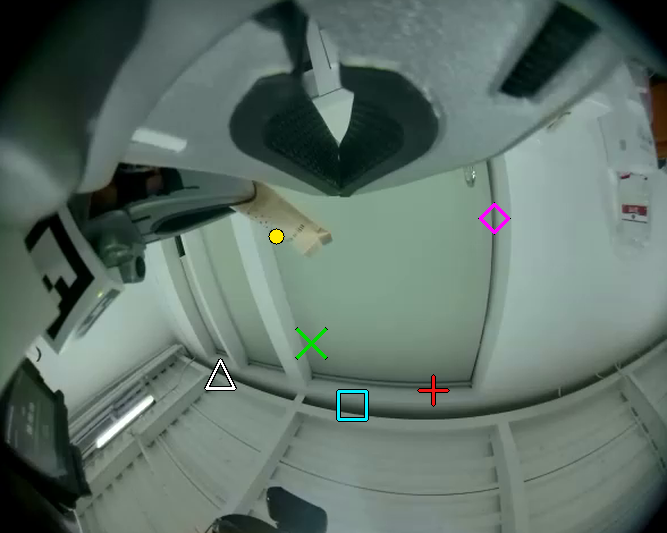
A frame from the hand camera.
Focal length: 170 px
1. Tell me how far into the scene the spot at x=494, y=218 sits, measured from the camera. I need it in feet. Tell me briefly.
2.4 ft from the camera.
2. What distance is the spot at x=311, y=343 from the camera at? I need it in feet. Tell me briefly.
Its depth is about 5.0 ft.
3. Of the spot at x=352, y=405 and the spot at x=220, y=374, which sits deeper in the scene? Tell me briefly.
The spot at x=220, y=374 is deeper.
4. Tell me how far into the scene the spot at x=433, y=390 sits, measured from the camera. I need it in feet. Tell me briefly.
Looks like 3.8 ft.
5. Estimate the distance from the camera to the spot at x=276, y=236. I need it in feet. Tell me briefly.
Maybe 4.3 ft.
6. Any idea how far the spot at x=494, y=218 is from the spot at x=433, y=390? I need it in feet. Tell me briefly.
Looks like 4.8 ft.
